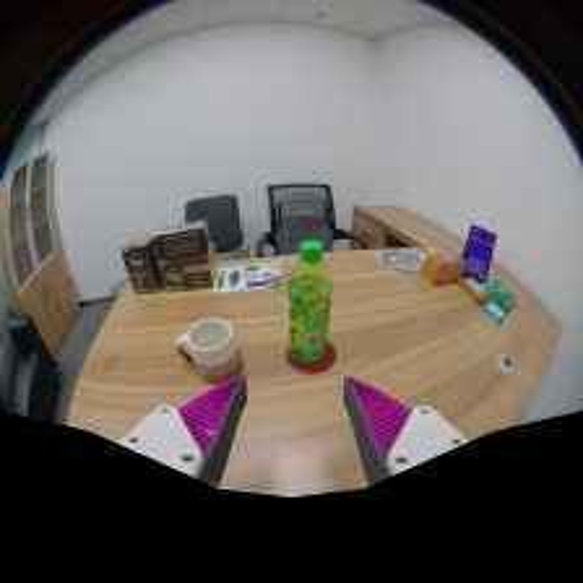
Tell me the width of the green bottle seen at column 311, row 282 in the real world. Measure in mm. Roughly 52 millimetres
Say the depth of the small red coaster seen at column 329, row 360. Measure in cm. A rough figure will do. Roughly 37 centimetres
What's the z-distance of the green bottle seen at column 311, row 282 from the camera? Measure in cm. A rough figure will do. Roughly 29 centimetres
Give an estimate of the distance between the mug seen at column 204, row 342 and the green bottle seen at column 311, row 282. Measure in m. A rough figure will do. Roughly 0.21 metres
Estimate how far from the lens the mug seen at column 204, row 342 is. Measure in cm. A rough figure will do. Roughly 36 centimetres
